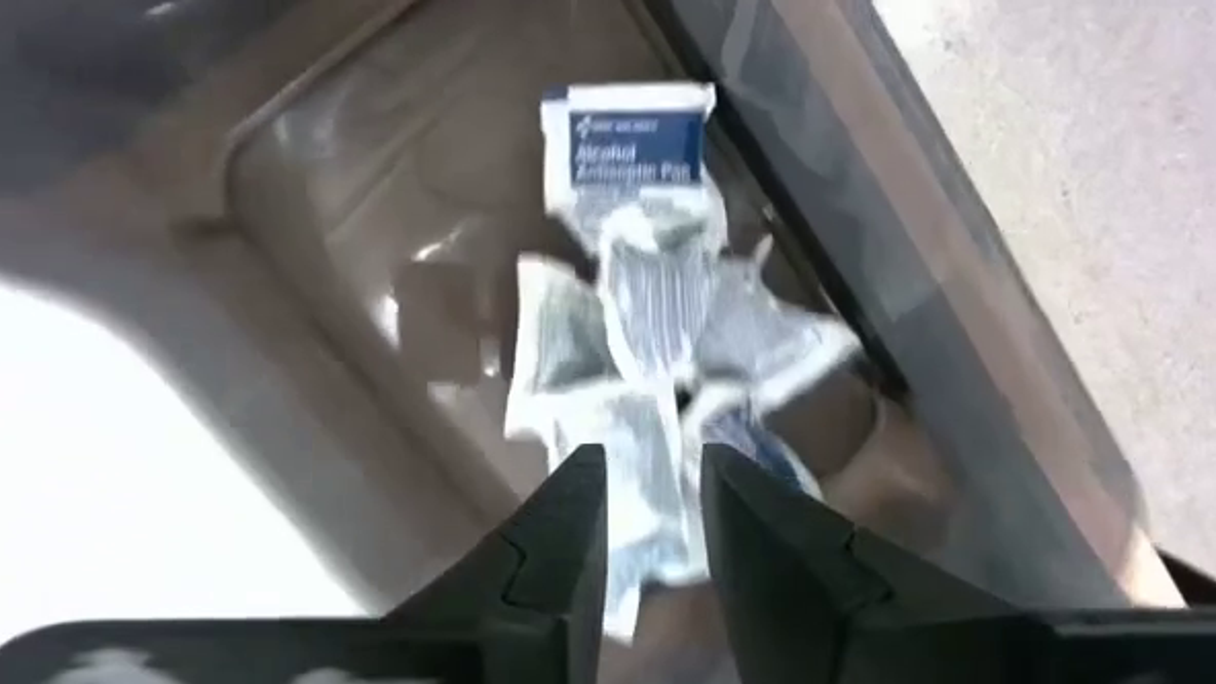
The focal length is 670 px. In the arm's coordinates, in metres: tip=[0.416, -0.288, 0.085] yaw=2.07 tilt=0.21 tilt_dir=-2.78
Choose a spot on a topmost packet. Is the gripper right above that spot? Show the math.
Topmost packet: at (629, 144)
Going straight down, the gripper lands at: (631, 397)
Offset right in the picture ≈ -0.001 m
Offset up in the picture ≈ 0.065 m
Picture right, in the arm's axes = (cos(yaw), sin(yaw)) = (cos(2.07), sin(2.07)) = (-0.479, 0.878)
Picture up, in the arm's axes = (-sin(yaw), cos(yaw)) = (-0.878, -0.479)
Move = offset right · picture right + offset up · picture up = -0.001 · (-0.479, 0.878) + 0.065 · (-0.878, -0.479) = (-0.057, -0.032) m
Target = tip + move = (0.416, -0.288) + (-0.057, -0.032) = (0.359, -0.320) m
Length of the move = √((-0.057)² + (-0.032)²) = 0.065 m
Lined up (within 0.02 m)? 0.065 ≥ 0.02, so no
